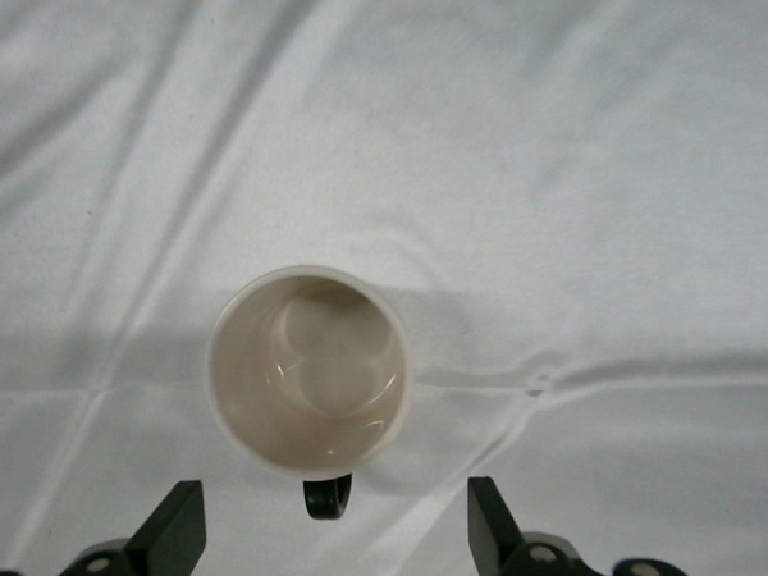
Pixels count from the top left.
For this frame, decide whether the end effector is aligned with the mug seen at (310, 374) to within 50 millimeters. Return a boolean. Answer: true
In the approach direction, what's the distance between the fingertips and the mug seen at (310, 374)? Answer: 13.9 centimeters
